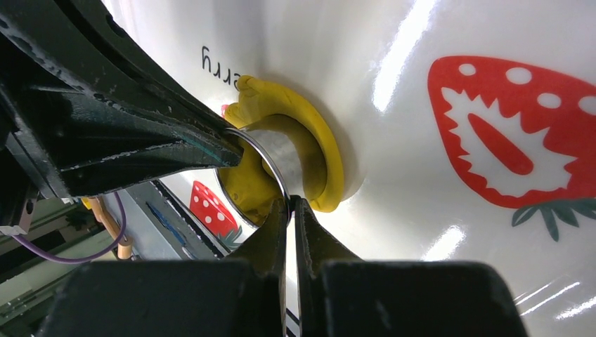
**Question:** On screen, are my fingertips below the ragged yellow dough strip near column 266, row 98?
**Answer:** yes

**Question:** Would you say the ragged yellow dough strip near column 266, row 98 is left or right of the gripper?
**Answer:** left

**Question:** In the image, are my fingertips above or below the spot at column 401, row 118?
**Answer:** below

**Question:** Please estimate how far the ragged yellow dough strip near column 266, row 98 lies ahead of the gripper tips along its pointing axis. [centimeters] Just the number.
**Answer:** 4.6

